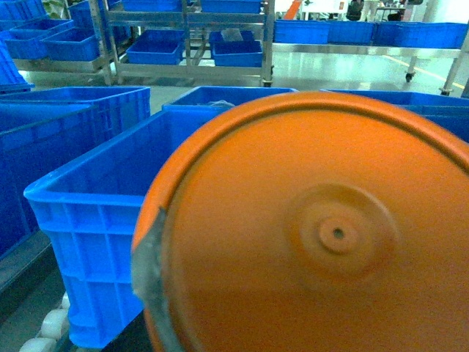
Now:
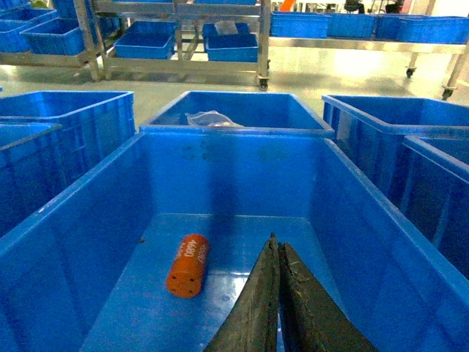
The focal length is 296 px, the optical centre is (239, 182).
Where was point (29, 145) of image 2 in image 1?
[75, 118]
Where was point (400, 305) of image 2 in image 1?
hidden
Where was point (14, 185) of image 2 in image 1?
[64, 148]
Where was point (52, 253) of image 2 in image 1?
[112, 174]
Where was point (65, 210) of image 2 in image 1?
[119, 147]
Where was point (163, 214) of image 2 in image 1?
hidden
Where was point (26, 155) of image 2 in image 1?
[73, 125]
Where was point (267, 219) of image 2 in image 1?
hidden
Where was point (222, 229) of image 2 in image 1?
hidden
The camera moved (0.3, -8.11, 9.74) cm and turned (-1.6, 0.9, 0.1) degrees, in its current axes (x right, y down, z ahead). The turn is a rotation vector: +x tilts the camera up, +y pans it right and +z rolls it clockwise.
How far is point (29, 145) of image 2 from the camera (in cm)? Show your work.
In image 1: (75, 118)
Lens distortion: small
Without the rotation = (75, 118) rotated by (1.6, -0.9, -0.1) degrees = (68, 109)
Parallax in x = 68 − 29 = 39 px
Pixels from centre = 68 − 239 = -171 px
Depth = (focal length × move right − pixels from centre × move ahead) ÷ parallax = (296 × 0.3 − (-171) × 9.74) ÷ 39 = (88.8 − (-1665.54)) ÷ 39 = 1754.34 ÷ 39 = 45.0 cm
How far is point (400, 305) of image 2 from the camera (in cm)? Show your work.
In image 1: hidden, so can't triangulate
Depth by eye ≈ 23.6 cm
